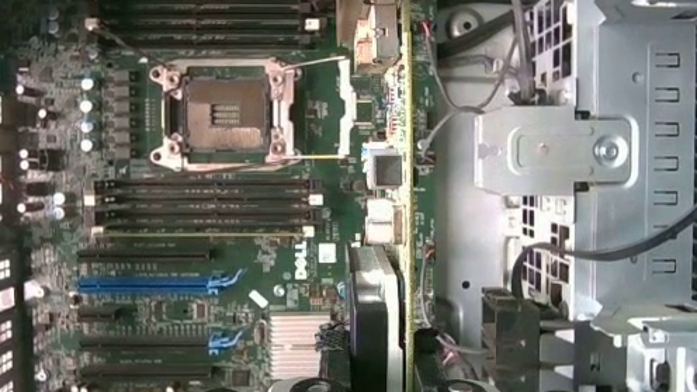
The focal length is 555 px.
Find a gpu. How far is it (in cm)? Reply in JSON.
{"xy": [378, 304], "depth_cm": 13.7}
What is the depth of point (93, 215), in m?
0.361
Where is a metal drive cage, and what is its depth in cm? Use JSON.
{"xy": [633, 149], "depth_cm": 30.8}
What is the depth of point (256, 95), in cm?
37.6
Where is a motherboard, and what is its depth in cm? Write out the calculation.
Location: (224, 193)
Edge pixels: (19, 212), (431, 199)
Span in pixels = sqrt((431 - 19)^2 + (212 - 199)^2) = 412 px
Physical span: about 28.1 cm
Depth = focal length * physical span / span in pixels = 555 * 28.1 / 412 = 37.9 cm
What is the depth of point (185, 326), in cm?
38.3
